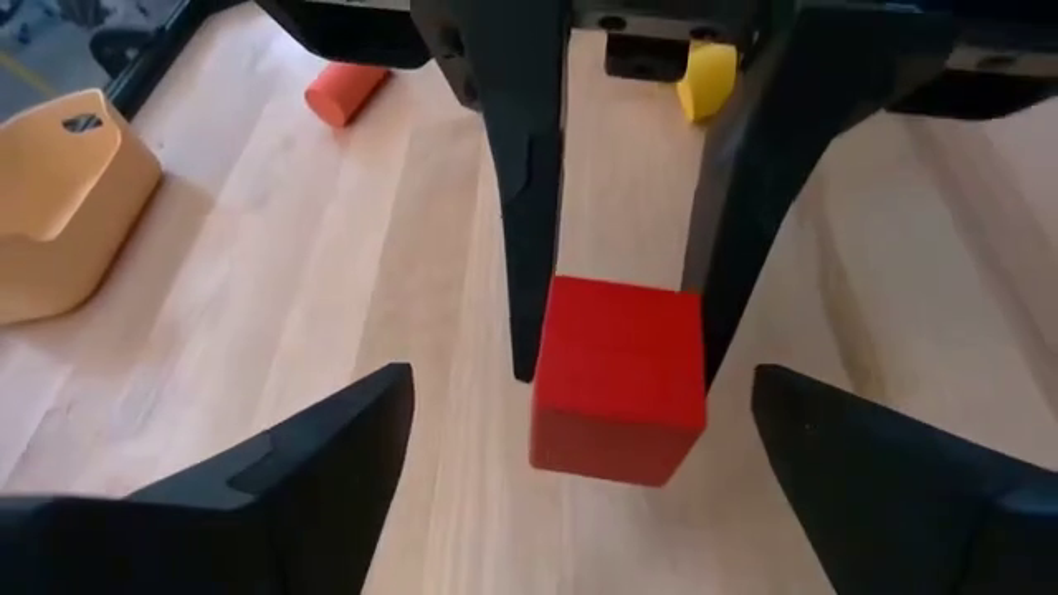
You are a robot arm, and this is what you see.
- Which of the red block at (619, 389) and the orange cylinder at (339, 91) is at the front, depth-wise? Answer in a sentence.
- The nearer one is the red block.
- Taking depth into account, what's the distance between the orange cylinder at (339, 91) and the red block at (619, 389)? Answer in a sentence.
- They're about 309 millimetres apart.
- How wide does the red block at (619, 389) measure? Answer in a sentence.
- My estimate is 29 millimetres.
